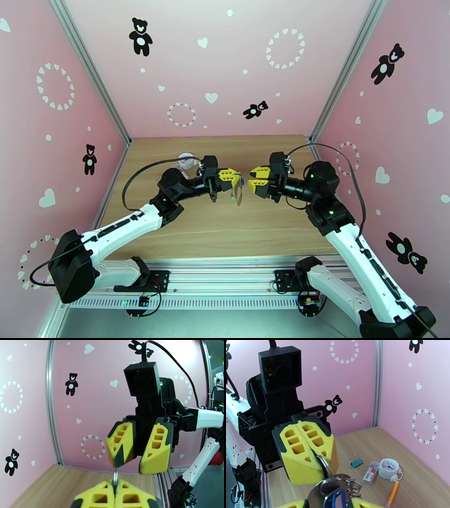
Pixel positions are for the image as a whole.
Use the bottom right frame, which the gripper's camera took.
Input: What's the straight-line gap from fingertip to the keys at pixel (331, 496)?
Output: ~0.9 inches
